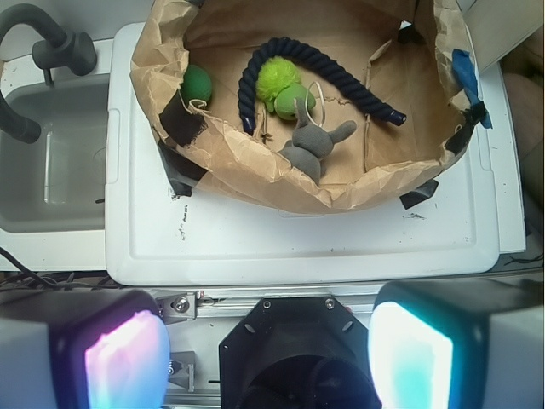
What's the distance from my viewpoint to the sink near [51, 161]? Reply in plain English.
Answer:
In camera coordinates, the sink near [51, 161] has a depth of 33.9 cm.
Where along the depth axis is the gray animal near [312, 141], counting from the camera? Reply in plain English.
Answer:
The gray animal near [312, 141] appears at a camera distance of 25.1 cm.
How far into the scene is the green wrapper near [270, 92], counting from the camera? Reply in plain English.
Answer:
I don't see the green wrapper anywhere in the frame.
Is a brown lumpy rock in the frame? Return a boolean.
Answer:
false
